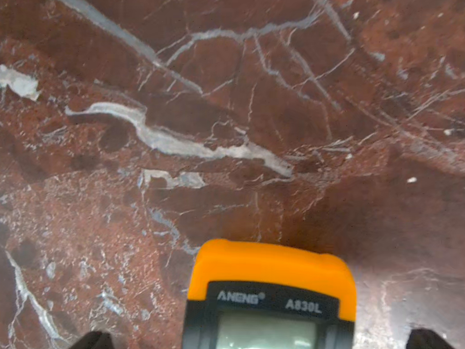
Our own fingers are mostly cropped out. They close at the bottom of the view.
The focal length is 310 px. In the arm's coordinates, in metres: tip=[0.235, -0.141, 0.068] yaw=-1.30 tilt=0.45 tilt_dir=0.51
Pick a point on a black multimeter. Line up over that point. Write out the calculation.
Black multimeter: pixel (271, 310)
Where the gripper would land: (265, 309)
Error right in the picture ≈ 0.002 m
Error up in the picture ≈ -0.001 m
Picture right, in the arm's axes = (cos(yaw), sin(yaw)) = (cos(-1.30), sin(-1.30)) = (0.267, -0.964)
Picture up, in the arm's axes = (-sin(yaw), cos(yaw)) = (0.964, 0.267)
Move = error right · picture right + error up · picture up = 0.002 · (0.267, -0.964) + (-0.001) · (0.964, 0.267) = (0.000, -0.002) m
Goal = tip + move = (0.235, -0.141) + (0.000, -0.002) = (0.235, -0.143) m
Length of the move = √(0.000² + (-0.002)²) = 0.002 m
Lined up already (within 0.02 m)? 0.002 < 0.02, so yes
